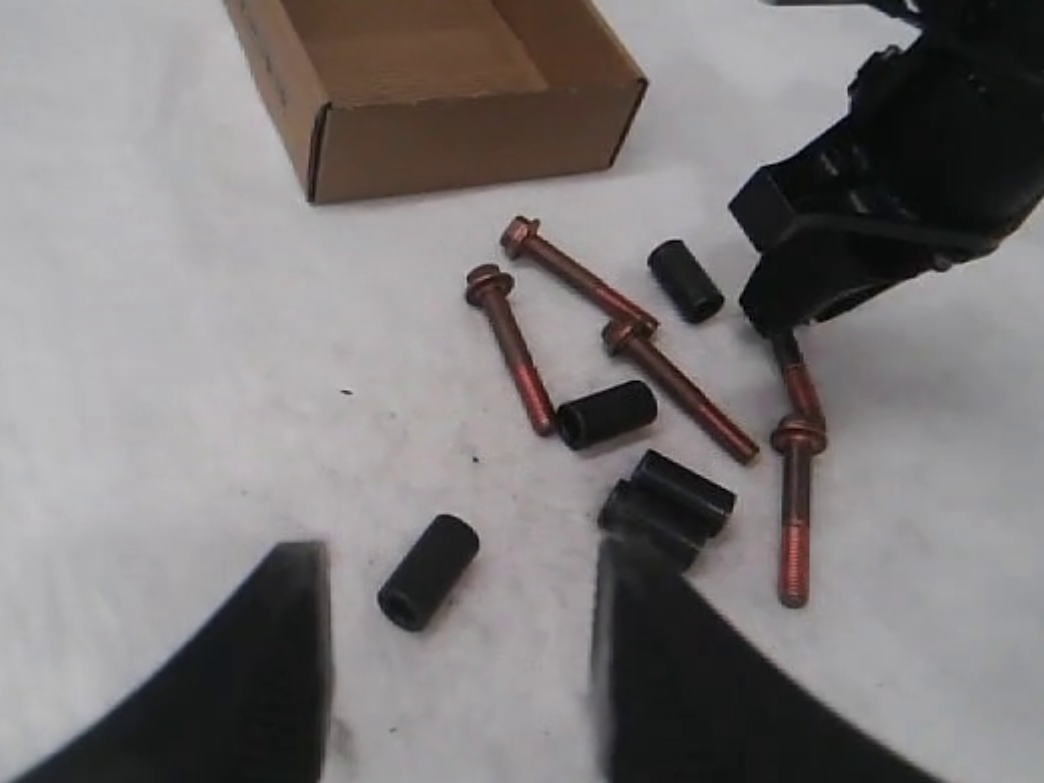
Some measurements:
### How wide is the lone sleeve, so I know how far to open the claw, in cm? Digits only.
1.8

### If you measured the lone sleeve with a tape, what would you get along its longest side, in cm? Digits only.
3.8

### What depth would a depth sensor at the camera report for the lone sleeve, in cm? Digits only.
30.1

